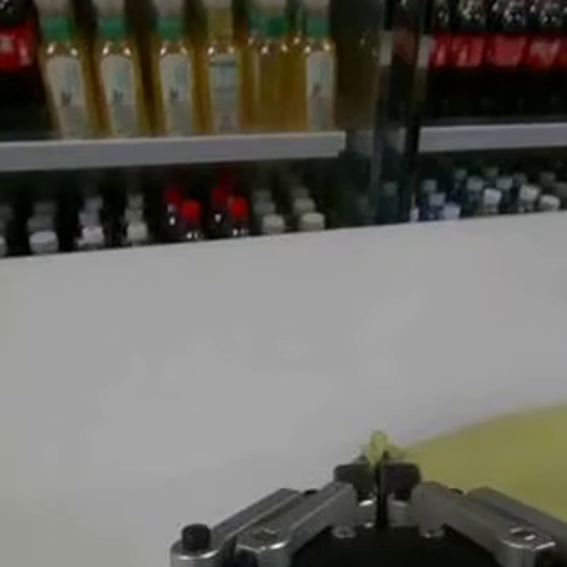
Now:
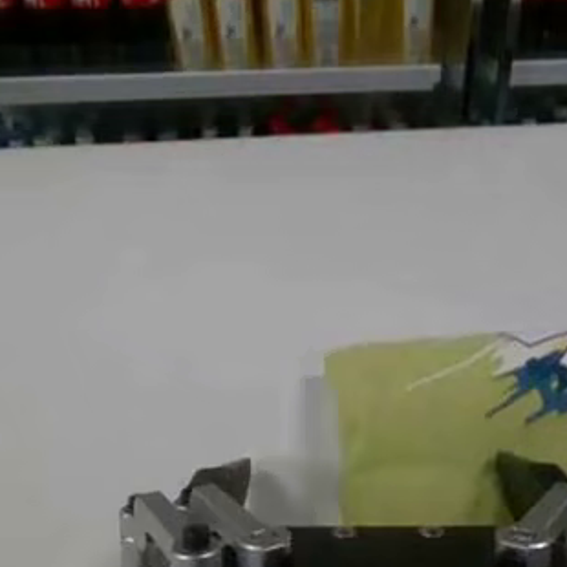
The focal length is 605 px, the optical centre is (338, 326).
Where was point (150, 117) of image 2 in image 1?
[23, 189]
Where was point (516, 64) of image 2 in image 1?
[423, 131]
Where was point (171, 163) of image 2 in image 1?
[74, 283]
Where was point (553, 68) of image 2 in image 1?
[455, 135]
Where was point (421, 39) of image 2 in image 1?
[324, 106]
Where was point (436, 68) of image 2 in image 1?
[340, 135]
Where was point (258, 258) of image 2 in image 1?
[215, 427]
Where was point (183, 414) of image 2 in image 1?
out of view
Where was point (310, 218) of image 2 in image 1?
[266, 358]
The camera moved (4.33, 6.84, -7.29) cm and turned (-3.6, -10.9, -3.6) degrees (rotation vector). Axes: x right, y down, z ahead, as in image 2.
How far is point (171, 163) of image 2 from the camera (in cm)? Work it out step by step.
Same point in image 1: (74, 283)
Lens distortion: small
With the camera's turn undone = (74, 283) rotated by (3.6, 10.9, 3.6) degrees = (205, 236)
Shift in y = 236 - 163 = 73 px
Pixels from centre = 236 - 326 = -90 px
Depth = (focal length · move down - pixels from centre · move ahead) / shift = (605 · 6.84 - (-90) · (-7.29)) / 73 = (4138.2 - 656.1) / 73 = 3482.1 / 73 = 47.7 cm
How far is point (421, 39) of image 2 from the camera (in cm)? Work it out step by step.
Same point in image 1: (324, 106)
Lens distortion: small
With the camera's turn undone = (324, 106) rotated by (3.6, 10.9, 3.6) degrees = (457, 61)
Shift in x = 457 - 421 = 36 px
Pixels from centre = 457 - 338 = 119 px
Depth = (focal length · move right - pixels from centre · move ahead) / shift = (605 · 4.33 - 119 · (-7.29)) / 36 = (2619.65 - (-867.51)) / 36 = 3487.16 / 36 = 96.9 cm
